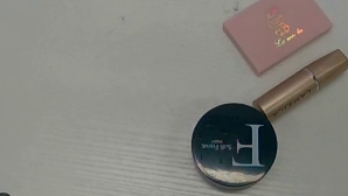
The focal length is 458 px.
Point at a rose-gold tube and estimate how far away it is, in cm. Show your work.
Pixel: (300, 83)
Opposite edges: (261, 111), (345, 56)
Apparent size = √((345 - 261)² + (111 - 56)²) = 100 px
Physical size ≈ 7.8 cm
Distance = focal length · physical size / apparent size = 458 · 7.8 / 100 = 35.7 cm
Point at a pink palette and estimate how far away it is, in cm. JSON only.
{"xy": [278, 25], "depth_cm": 36.9}
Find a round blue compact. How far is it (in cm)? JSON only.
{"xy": [234, 146], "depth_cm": 33.4}
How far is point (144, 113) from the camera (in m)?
0.369
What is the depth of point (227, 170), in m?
0.332
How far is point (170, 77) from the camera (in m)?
0.373
